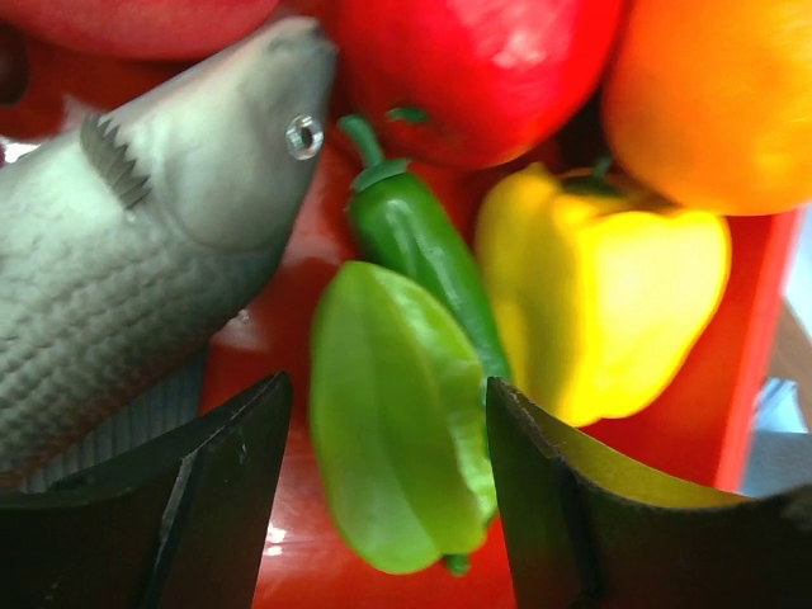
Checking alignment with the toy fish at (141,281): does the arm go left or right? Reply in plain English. I'm going with left.
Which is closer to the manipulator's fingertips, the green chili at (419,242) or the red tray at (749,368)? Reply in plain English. The green chili, it's closer.
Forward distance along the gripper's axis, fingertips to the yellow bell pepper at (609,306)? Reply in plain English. About 1.7 centimetres.
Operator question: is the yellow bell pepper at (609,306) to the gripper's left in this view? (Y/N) N
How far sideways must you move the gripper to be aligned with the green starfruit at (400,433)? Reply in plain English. 0.4 centimetres to the right or so.
